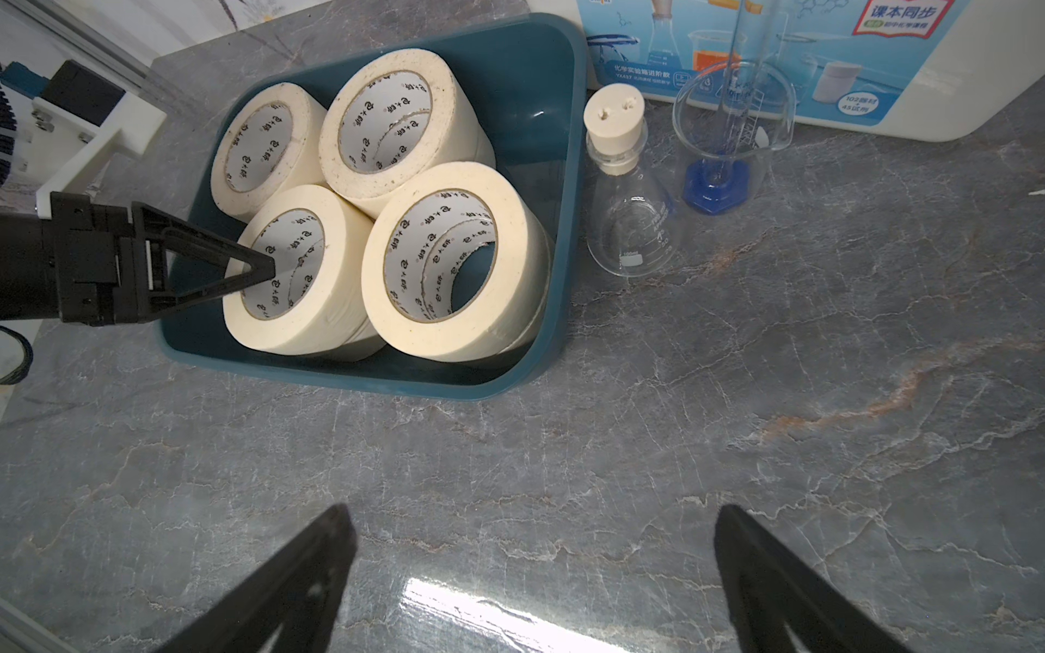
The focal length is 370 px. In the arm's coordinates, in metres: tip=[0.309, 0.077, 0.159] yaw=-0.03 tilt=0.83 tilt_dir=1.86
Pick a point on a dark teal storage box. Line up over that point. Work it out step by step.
Dark teal storage box: at (517, 62)
Where the gripper would land: (610, 479)
Gap right in the picture ≈ -0.045 m
Gap up in the picture ≈ 0.278 m
Picture right, in the arm's axes = (cos(yaw), sin(yaw)) = (cos(-0.03), sin(-0.03)) = (1.000, -0.030)
Picture up, in the arm's axes = (-sin(yaw), cos(yaw)) = (0.030, 1.000)
Move = gap right * picture right + gap up * picture up = -0.045 * (1.000, -0.030) + 0.278 * (0.030, 1.000) = (-0.037, 0.279) m
Goal = tip + move = (0.309, 0.077) + (-0.037, 0.279) = (0.272, 0.356) m
Distance to move = sqrt((-0.037)^2 + 0.279^2) = 0.281 m
Lined up before moving (within 0.02 m)? 0.281 >= 0.02, so no
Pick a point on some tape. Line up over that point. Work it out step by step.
Tape: at (400, 123)
Where the gripper would land: (610, 479)
Gap right in the picture ≈ -0.154 m
Gap up in the picture ≈ 0.263 m
Picture right, in the arm's axes = (cos(yaw), sin(yaw)) = (cos(-0.03), sin(-0.03)) = (1.000, -0.030)
Picture up, in the arm's axes = (-sin(yaw), cos(yaw)) = (0.030, 1.000)
Move = gap right * picture right + gap up * picture up = -0.154 * (1.000, -0.030) + 0.263 * (0.030, 1.000) = (-0.146, 0.268) m
Goal = tip + move = (0.309, 0.077) + (-0.146, 0.268) = (0.163, 0.345) m
Distance to move = sqrt((-0.146)^2 + 0.268^2) = 0.305 m
Lined up before moving (within 0.02 m)? 0.305 >= 0.02, so no
